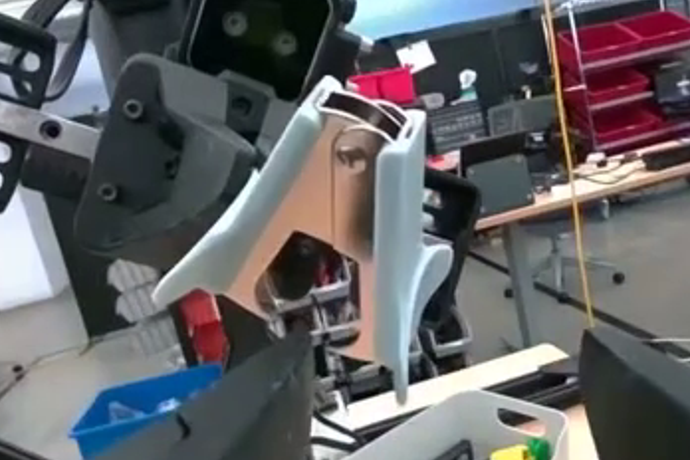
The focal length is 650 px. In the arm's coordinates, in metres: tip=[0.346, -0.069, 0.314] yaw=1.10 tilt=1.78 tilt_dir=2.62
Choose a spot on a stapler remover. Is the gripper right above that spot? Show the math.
Stapler remover: at (324, 225)
Where the gripper would land: (446, 354)
Offset right in the picture ≈ -0.016 m
Offset up in the picture ≈ 0.009 m
Picture right, in the arm's axes = (cos(yaw), sin(yaw)) = (cos(1.10), sin(1.10)) = (0.454, 0.891)
Picture up, in the arm's axes = (-sin(yaw), cos(yaw)) = (-0.891, 0.454)
Move = offset right × picture right + offset up × picture up = -0.016 × (0.454, 0.891) + 0.009 × (-0.891, 0.454) = (-0.015, -0.010) m
Target = tip + move = (0.346, -0.069) + (-0.015, -0.010) = (0.331, -0.079) m
Distance to move = √((-0.015)² + (-0.010)²) = 0.018 m
Lined up (within 0.02 m)? 0.018 < 0.02, so yes
